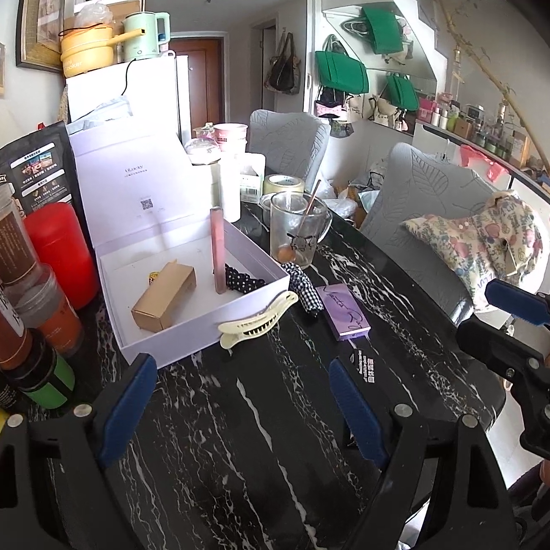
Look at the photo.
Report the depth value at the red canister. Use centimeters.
approx. 28.0 cm
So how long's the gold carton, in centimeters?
approx. 10.8 cm
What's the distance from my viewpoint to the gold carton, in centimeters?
approx. 31.3 cm
